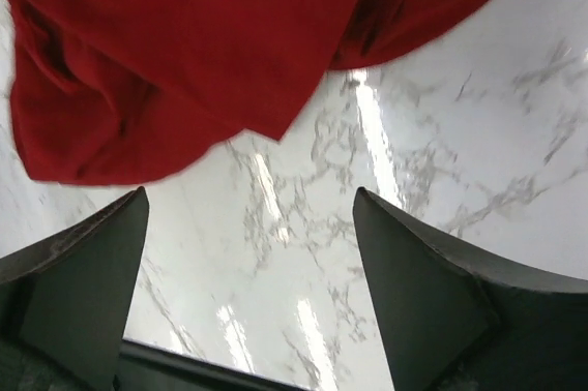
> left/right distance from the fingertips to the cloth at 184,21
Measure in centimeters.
Left 3.6 cm.
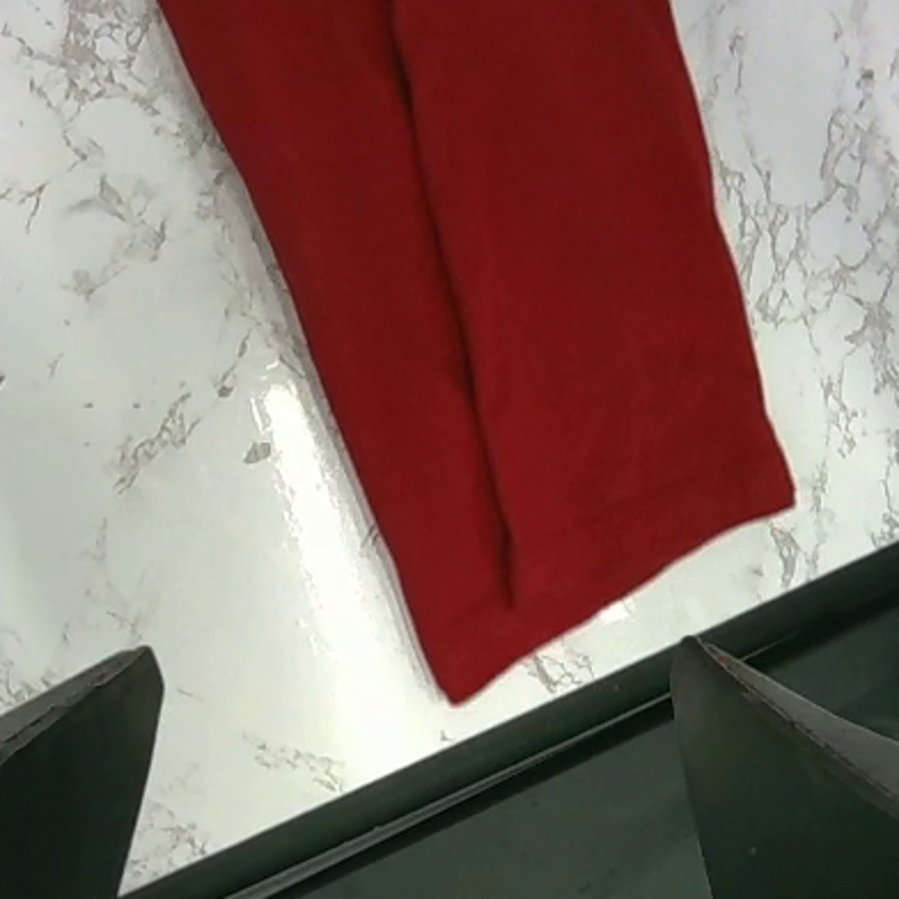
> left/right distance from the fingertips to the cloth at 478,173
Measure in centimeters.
Right 2.3 cm.
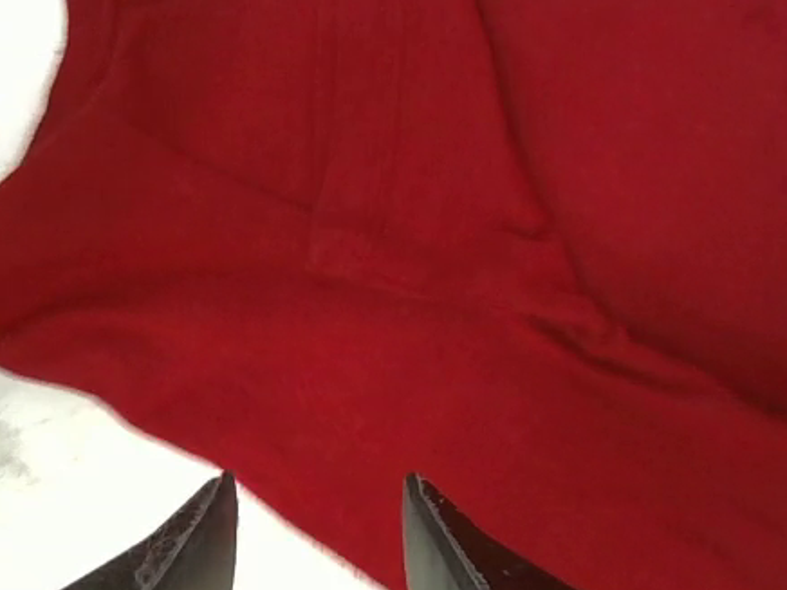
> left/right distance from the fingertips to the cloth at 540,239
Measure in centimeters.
Right 7.7 cm.
